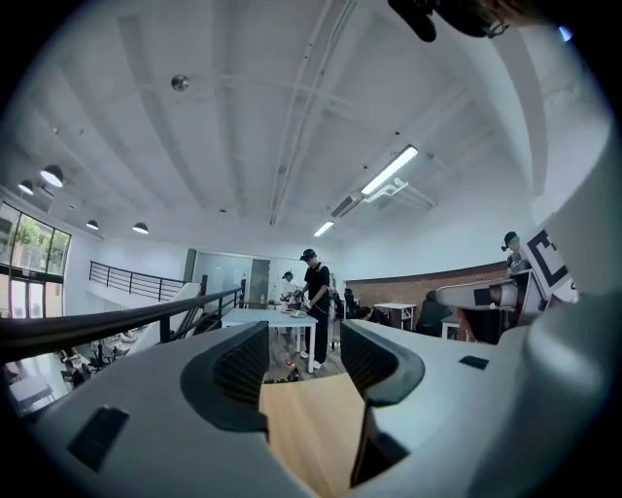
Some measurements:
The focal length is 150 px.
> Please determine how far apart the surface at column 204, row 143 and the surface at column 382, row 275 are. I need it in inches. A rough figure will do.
Approx. 197 in.
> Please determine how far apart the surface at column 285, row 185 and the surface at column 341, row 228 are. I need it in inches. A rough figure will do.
Approx. 99 in.
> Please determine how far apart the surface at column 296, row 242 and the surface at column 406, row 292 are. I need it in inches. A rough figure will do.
Approx. 151 in.
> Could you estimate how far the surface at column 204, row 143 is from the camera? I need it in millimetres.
Approx. 2047 mm.
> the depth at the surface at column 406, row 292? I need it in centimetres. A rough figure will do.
Approx. 289 cm.
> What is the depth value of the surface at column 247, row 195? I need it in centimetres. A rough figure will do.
Approx. 378 cm.
